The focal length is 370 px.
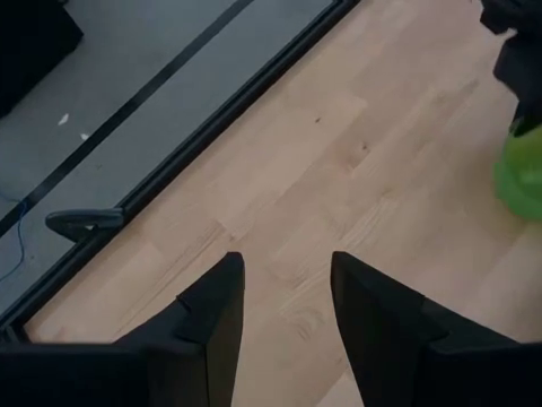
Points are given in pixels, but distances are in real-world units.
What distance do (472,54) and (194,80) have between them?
127.5 cm

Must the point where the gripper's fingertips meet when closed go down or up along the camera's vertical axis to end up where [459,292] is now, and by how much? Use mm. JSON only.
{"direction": "down", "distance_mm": 65}

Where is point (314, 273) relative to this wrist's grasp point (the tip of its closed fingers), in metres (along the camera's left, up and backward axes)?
(-0.039, -0.053, -0.279)

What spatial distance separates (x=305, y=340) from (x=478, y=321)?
0.532 feet

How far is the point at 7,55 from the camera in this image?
159.7 cm

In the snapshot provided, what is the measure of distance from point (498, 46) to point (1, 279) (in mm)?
1621

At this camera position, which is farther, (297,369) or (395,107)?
(395,107)

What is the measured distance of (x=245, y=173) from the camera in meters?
0.456

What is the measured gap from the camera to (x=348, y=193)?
42.0cm

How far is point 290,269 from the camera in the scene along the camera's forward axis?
39.5 centimetres

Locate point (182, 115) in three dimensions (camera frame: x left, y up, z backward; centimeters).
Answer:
(36.3, 35.7, -148.3)

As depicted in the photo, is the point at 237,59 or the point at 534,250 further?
the point at 237,59

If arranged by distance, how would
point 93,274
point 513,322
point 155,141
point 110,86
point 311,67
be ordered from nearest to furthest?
point 513,322 < point 93,274 < point 311,67 < point 155,141 < point 110,86

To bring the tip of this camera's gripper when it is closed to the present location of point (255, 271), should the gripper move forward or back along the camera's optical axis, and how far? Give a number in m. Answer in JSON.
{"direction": "forward", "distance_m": 0.291}

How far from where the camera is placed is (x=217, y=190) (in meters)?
0.453

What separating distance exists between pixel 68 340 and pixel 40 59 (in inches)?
70.59

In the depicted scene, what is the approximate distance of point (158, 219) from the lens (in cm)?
45.1

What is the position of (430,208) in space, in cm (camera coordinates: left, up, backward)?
(-17.0, -0.6, -39.6)

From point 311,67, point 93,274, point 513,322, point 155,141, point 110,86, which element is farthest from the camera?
point 110,86

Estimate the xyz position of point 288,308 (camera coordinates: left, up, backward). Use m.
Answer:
(-0.018, -0.108, -0.379)

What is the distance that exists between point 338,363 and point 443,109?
31.6cm

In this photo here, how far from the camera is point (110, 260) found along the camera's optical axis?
0.440m

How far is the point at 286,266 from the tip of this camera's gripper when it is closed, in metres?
0.292

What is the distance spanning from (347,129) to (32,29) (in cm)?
180.1

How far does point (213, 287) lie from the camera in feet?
0.262

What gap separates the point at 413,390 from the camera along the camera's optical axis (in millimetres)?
63

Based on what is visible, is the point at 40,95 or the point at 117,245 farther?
the point at 40,95
